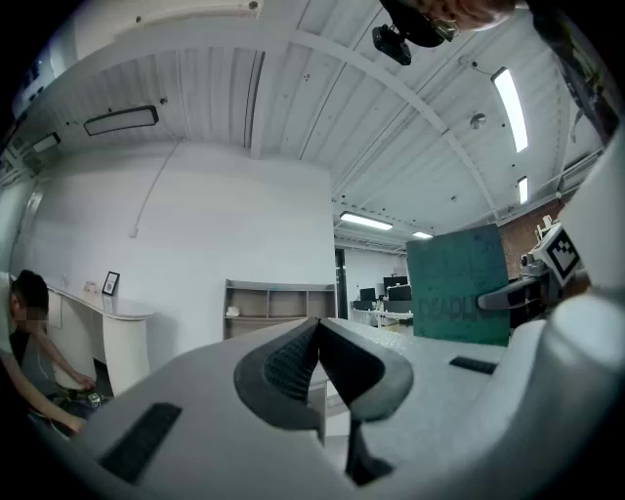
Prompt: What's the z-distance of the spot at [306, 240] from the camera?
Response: 1.43 metres.

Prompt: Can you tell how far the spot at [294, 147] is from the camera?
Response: 1.60 metres.

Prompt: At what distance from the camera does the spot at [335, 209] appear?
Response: 2.70 metres.

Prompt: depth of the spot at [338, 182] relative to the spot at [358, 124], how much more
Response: 0.91 metres.

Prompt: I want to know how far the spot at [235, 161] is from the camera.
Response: 1.38 metres.

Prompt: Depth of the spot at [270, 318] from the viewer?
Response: 0.98 metres.

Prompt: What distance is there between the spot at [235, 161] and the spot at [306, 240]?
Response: 1.19 metres.

